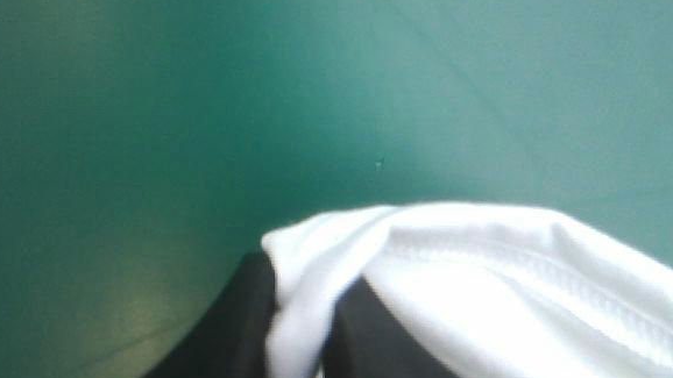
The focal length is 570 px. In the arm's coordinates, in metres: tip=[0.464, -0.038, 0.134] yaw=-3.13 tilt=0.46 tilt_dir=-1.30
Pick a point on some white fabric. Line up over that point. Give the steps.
White fabric: at (550, 315)
Going straight down, the gripper lands at: (303, 293)
Gap right in the picture ≈ 0.059 m
Gap up in the picture ≈ -0.013 m
Picture right, in the arm's axes = (cos(yaw), sin(yaw)) = (cos(-3.13), sin(-3.13)) = (-1.000, -0.012)
Picture up, in the arm's axes = (-sin(yaw), cos(yaw)) = (0.012, -1.000)
Move = gap right · picture right + gap up · picture up = 0.059 · (-1.000, -0.012) + (-0.013) · (0.012, -1.000) = (-0.059, 0.012) m
Target = tip + move = (0.464, -0.038) + (-0.059, 0.012) = (0.405, -0.026) m
Distance to move = √((-0.059)² + 0.012²) = 0.060 m
Lined up before moving (within 0.02 m)? 0.060 ≥ 0.02, so no
